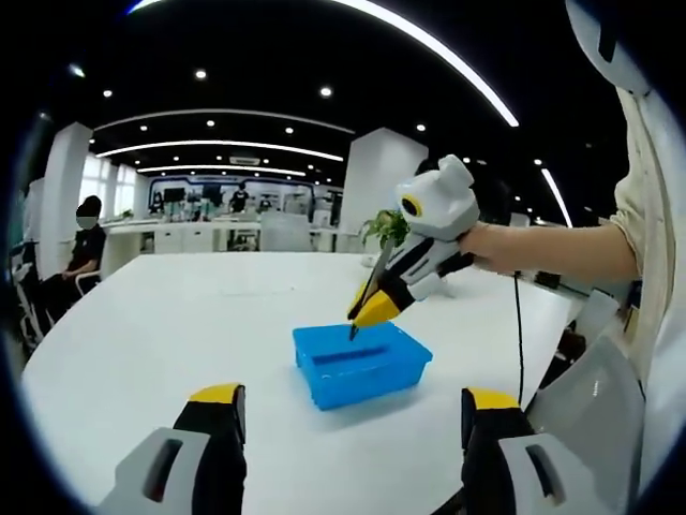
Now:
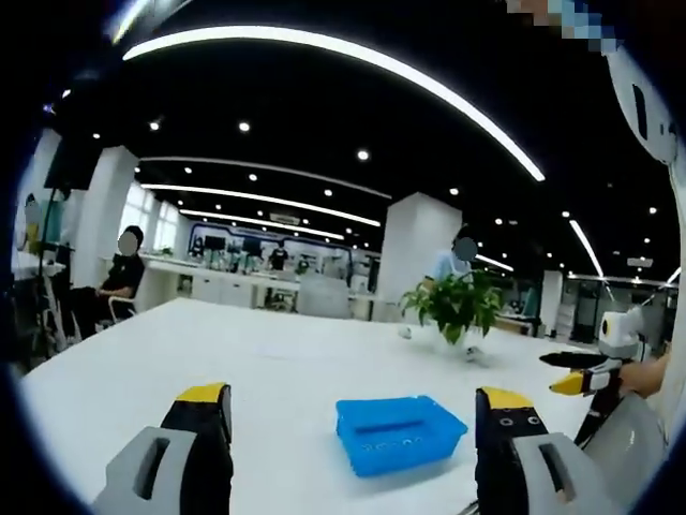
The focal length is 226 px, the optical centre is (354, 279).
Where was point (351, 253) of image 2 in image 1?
[313, 189]
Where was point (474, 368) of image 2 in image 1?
[440, 298]
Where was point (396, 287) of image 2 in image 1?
[358, 220]
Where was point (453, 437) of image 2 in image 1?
[419, 365]
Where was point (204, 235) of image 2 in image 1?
[163, 189]
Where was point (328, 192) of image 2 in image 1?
[289, 130]
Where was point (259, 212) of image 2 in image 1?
[218, 157]
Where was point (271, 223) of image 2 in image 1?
[231, 167]
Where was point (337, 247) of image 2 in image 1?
[298, 184]
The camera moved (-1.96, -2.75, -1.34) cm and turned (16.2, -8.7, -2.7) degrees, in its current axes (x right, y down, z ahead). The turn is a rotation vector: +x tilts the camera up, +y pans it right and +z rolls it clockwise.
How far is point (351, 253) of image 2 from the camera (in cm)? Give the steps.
Match in image 1: (313, 189)
Lens distortion: small
Corrected for the turn = (313, 189) rotated by (-16.2, 8.7, 2.7) degrees = (352, 257)
Parallax in y = 257 - 253 = 4 px, too small to triangulate
Depth by eye: about 525.9 cm
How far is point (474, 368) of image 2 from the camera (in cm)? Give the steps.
Match in image 1: (440, 298)
Lens distortion: too large to triangulate
Depth by eye: about 65.0 cm
